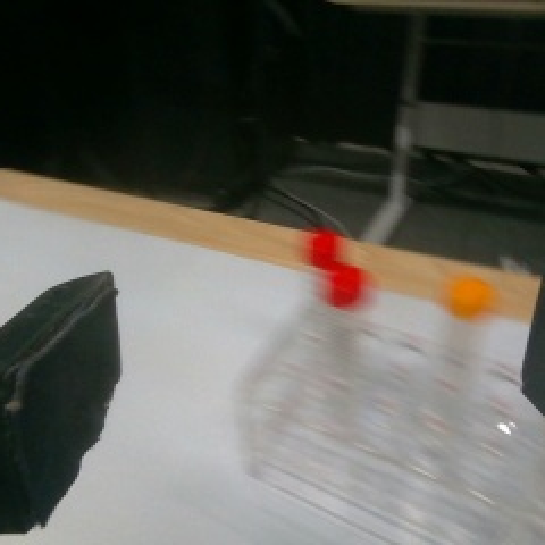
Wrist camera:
**Question:** How wide is the orange cap at pixel (471, 291) from the gripper's point of view?
**Answer:** 0.019 m wide.

**Question:** What depth does the camera see the orange cap at pixel (471, 291) at?
**Answer:** About 0.214 m.

